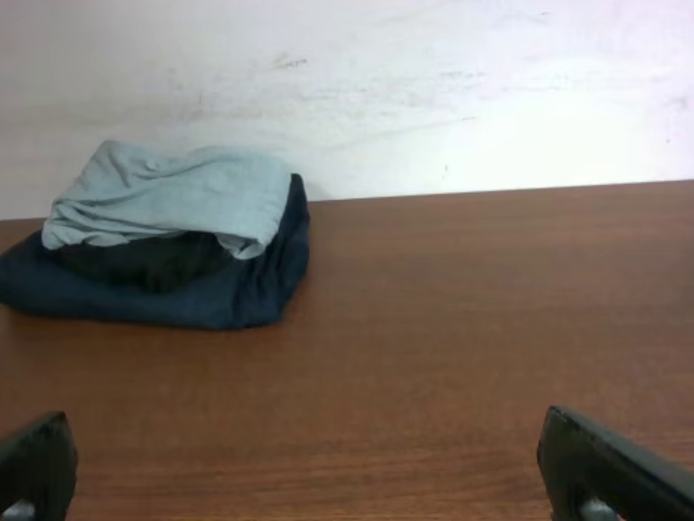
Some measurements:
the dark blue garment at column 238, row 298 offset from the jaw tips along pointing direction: 27.5 centimetres
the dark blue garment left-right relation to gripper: left
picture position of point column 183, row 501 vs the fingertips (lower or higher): lower
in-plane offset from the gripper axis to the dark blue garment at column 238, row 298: 5.8 centimetres left; 12.8 centimetres down
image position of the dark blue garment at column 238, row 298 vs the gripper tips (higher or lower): higher
